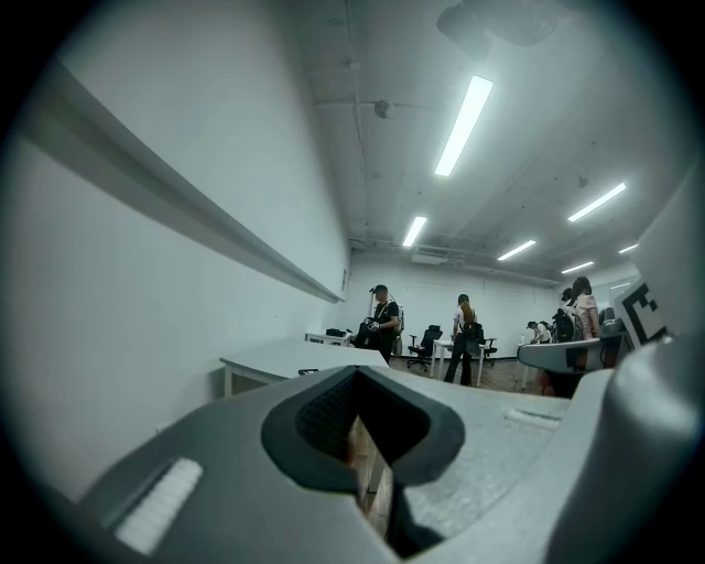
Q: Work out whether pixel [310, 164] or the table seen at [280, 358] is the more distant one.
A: pixel [310, 164]
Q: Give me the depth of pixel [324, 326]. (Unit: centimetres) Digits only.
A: 308.8
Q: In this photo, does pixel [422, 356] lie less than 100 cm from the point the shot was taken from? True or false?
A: false
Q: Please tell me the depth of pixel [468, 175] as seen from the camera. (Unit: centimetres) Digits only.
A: 200.1
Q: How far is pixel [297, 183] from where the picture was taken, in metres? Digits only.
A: 1.275
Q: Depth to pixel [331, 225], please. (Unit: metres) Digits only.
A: 2.420
